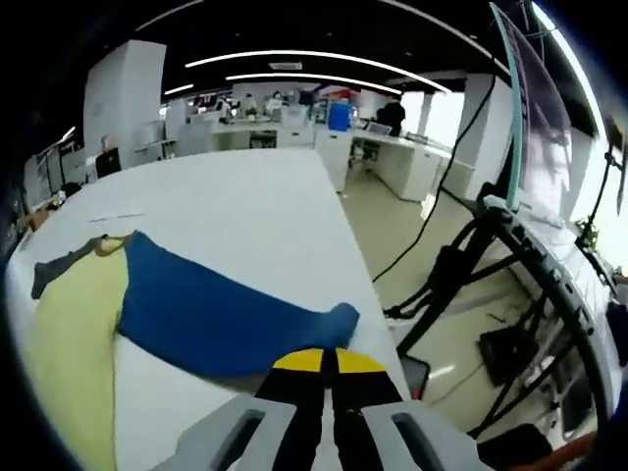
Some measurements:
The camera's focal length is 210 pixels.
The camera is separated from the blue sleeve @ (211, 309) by 19 cm.
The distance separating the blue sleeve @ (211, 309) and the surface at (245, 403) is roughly 17 cm.
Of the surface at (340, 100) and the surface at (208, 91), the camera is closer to the surface at (208, 91).
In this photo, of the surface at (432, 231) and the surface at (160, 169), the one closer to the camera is the surface at (160, 169).
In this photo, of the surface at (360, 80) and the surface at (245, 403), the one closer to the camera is the surface at (245, 403).
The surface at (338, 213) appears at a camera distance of 40 cm.
